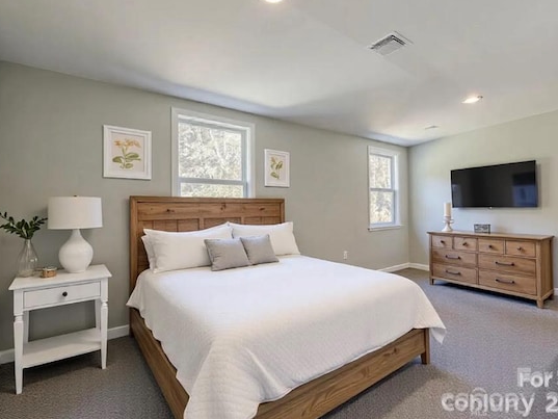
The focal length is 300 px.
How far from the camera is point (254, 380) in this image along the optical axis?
4.46 ft

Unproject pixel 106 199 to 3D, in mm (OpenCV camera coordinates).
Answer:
(-1604, -98, 2855)

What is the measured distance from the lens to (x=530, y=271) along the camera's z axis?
3466 mm

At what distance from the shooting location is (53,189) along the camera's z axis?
8.66 ft

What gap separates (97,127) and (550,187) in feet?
17.6

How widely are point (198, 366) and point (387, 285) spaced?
1329mm

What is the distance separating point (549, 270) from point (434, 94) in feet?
8.93

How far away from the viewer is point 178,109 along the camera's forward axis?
3.23 metres

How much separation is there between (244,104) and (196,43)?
1237mm

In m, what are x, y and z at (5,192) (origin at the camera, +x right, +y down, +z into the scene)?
(-2.17, -0.13, 2.47)

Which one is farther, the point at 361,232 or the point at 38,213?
the point at 361,232

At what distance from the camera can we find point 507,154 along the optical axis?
418 cm

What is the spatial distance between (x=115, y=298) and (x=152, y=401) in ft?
4.16

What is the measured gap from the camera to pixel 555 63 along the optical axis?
96.1 inches

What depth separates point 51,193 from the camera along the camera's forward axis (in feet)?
8.63

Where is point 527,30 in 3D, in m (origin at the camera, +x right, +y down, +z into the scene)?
(1.73, -1.24, 1.98)

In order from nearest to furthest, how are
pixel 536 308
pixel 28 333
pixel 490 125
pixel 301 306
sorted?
1. pixel 301 306
2. pixel 28 333
3. pixel 536 308
4. pixel 490 125

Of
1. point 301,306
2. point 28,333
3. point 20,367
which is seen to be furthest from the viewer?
point 28,333

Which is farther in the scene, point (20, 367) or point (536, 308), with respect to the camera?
point (536, 308)

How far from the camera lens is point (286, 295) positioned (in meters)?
1.82

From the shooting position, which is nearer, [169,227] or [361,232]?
[169,227]

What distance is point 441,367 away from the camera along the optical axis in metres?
2.19

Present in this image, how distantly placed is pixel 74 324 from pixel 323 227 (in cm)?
313
